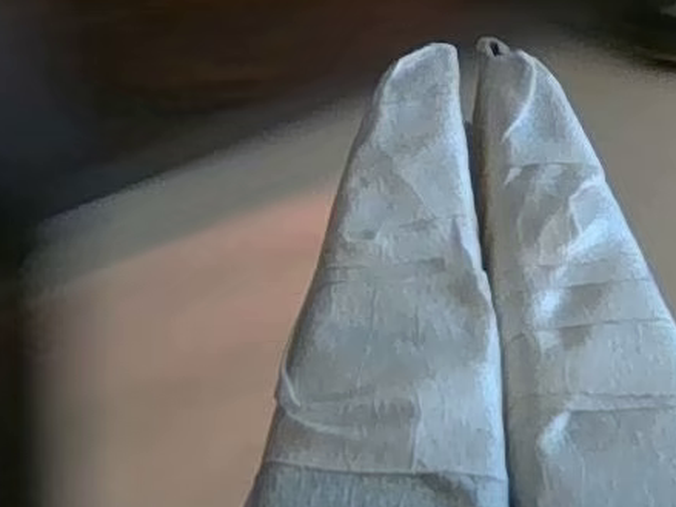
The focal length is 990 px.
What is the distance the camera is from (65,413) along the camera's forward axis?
536 millimetres

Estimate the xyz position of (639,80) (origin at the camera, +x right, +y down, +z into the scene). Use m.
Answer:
(0.172, -0.098, 0.549)

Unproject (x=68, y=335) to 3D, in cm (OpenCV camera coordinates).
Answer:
(-14.7, 4.3, 55.5)

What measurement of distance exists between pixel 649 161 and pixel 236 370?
247 mm

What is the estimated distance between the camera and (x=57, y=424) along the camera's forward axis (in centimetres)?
53.4

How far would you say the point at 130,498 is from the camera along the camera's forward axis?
1.677ft

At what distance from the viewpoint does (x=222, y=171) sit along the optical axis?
0.580 m

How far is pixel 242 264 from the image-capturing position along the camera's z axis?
553 millimetres

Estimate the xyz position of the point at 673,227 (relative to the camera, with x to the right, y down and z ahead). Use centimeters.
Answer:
(17.5, -1.4, 51.2)

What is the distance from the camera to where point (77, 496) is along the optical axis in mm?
516

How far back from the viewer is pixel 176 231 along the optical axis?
0.569 meters

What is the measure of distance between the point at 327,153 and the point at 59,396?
196 millimetres

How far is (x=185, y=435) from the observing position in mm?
520

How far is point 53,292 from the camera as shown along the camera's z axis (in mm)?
569
